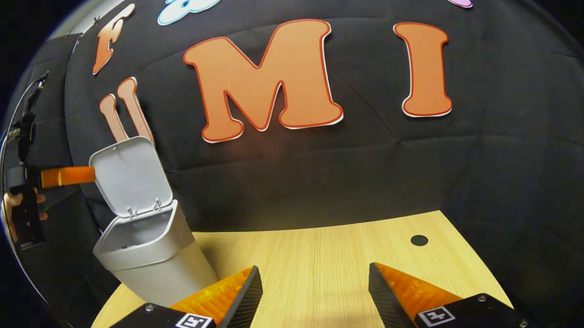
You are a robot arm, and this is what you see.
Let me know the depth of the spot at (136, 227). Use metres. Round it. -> 0.43
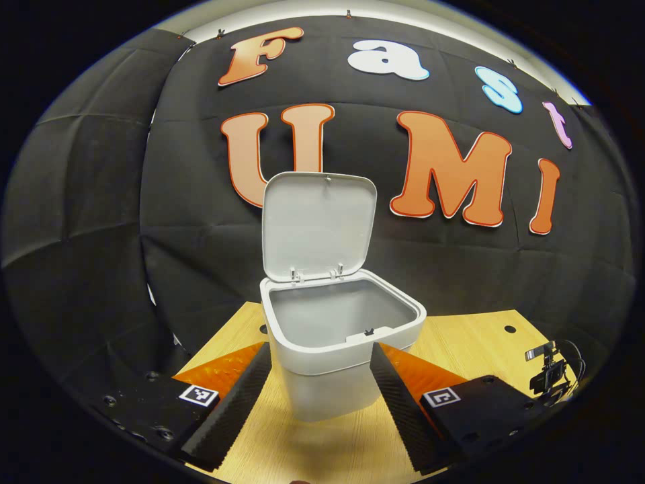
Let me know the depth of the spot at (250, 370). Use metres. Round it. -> 0.10
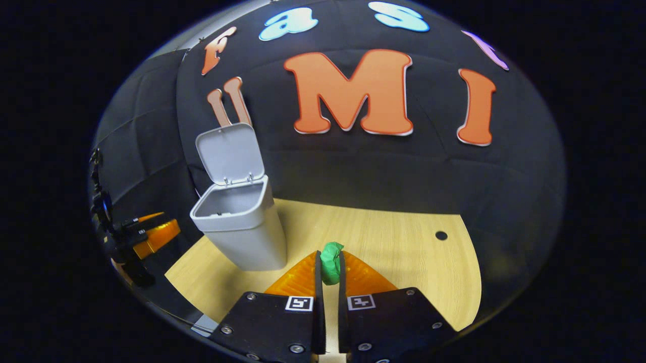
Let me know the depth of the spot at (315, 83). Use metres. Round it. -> 0.38
